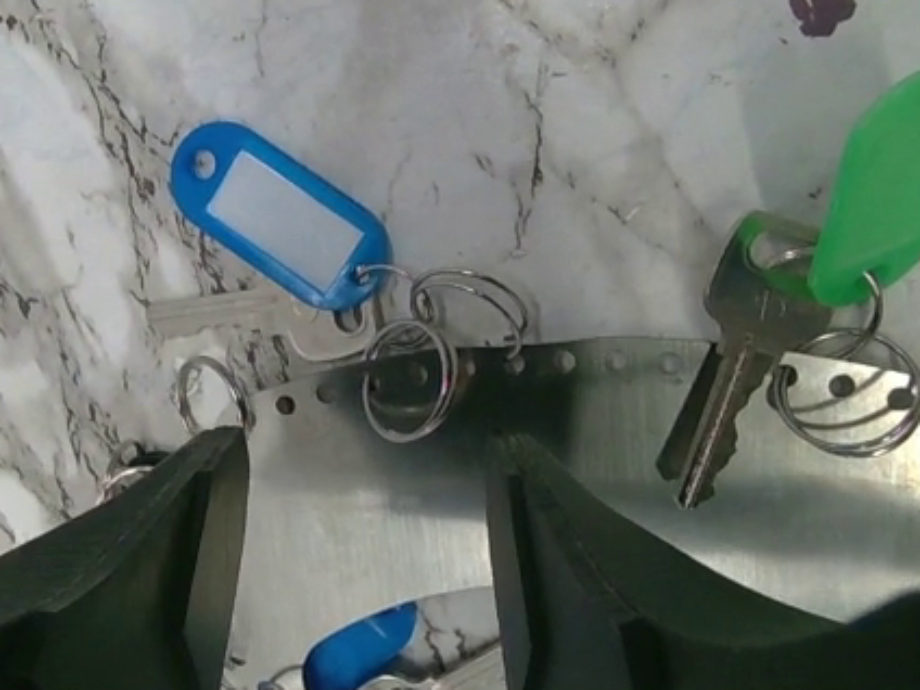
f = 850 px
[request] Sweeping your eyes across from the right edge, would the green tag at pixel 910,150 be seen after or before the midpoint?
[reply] before
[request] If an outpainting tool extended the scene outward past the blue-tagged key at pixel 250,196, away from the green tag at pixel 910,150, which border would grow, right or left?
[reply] left
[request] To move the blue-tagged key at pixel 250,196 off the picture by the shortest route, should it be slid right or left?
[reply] left
